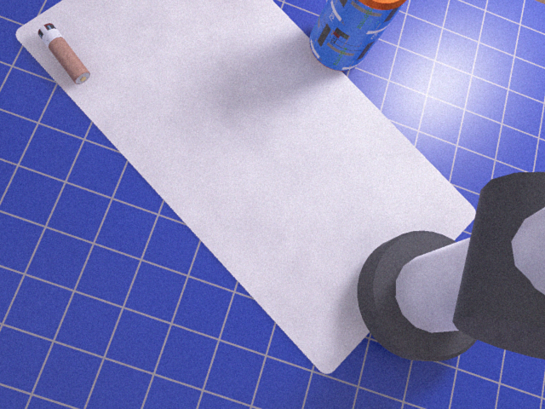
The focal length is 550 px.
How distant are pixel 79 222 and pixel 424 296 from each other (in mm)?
320

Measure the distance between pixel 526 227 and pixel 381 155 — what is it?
0.26 metres

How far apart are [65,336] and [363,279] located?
0.927 feet

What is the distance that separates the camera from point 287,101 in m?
0.60

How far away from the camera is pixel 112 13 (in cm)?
58.0

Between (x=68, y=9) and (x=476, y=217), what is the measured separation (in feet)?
1.47

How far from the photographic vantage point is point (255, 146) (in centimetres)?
57.6

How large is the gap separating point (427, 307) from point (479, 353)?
13.6cm

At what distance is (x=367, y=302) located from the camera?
529mm

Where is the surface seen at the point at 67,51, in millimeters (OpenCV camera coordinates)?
(-203, -151, 539)

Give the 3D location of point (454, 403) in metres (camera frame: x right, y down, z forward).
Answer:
(0.177, 0.194, 0.552)

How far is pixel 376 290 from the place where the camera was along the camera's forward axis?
526 mm

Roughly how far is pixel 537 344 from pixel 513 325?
0.04 m

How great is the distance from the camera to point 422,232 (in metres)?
0.56

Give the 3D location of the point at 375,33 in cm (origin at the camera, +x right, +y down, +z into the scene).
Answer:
(10.1, -16.8, 55.2)

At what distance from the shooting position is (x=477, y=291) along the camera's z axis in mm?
370

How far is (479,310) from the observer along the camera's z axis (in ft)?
1.19

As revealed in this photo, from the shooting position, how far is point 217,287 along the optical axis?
1.739ft
